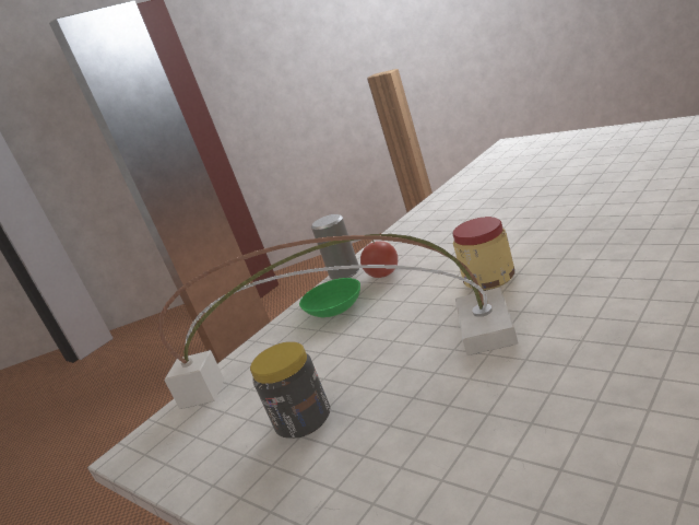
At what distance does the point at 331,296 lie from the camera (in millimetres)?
1144

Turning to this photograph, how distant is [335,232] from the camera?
1179 mm

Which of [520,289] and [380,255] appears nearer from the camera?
[520,289]

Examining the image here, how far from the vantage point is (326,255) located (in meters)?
1.202

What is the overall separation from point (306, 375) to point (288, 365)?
1.16 inches

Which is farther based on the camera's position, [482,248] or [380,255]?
[380,255]

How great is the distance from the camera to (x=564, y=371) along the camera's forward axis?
74.7 centimetres

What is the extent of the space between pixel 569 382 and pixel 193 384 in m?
0.554

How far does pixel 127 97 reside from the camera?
217.2cm

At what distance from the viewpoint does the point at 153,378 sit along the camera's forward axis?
266.9 cm

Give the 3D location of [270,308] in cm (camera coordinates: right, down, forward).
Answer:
(-38.7, 22.7, 295.1)

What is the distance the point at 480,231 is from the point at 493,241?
0.027 m

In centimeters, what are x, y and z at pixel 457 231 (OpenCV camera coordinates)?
(18.0, -5.2, 100.0)

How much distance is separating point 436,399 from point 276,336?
396 millimetres

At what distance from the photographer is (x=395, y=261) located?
1148 mm

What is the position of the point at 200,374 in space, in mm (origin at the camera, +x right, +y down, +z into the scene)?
(-229, 172, 930)

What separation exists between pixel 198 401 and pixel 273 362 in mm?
239

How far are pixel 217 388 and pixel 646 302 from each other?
2.150ft

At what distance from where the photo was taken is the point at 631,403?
66.2cm

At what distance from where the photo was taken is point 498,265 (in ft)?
3.189
